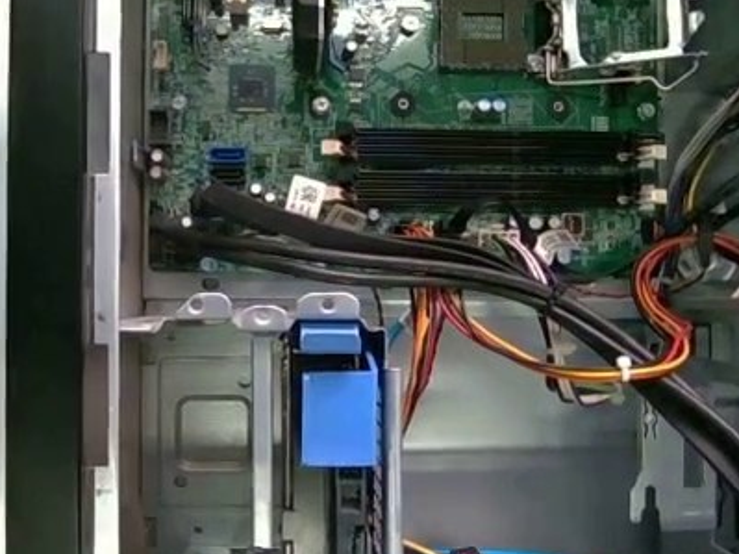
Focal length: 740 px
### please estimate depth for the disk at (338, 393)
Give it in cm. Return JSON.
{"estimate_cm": 20.2}

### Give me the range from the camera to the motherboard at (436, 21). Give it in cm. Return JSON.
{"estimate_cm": 35.4}

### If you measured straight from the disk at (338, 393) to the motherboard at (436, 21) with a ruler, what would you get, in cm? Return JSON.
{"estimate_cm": 22.1}

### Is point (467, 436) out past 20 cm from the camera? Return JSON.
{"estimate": true}

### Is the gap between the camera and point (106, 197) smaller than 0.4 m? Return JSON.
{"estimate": true}

